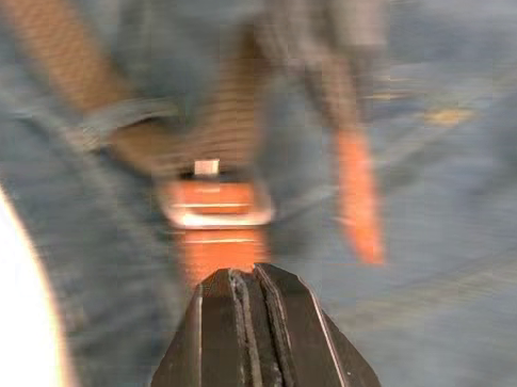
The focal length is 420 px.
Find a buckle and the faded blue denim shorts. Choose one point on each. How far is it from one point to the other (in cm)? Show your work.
Buckle: pixel (211, 198), depth ≈ 11.9 cm
Faded blue denim shorts: pixel (455, 323), depth ≈ 13.4 cm
Gap in the image plane ≈ 8.8 cm
Depth gap = 13.4 − 11.9 = 1.5 cm
Straight-line distance = √(gap in the image plane² + depth gap²) = √(8.8² + 1.5²) = 8.9 cm
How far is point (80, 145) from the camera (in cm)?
15.1
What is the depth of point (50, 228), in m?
0.147
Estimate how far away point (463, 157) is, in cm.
15.7
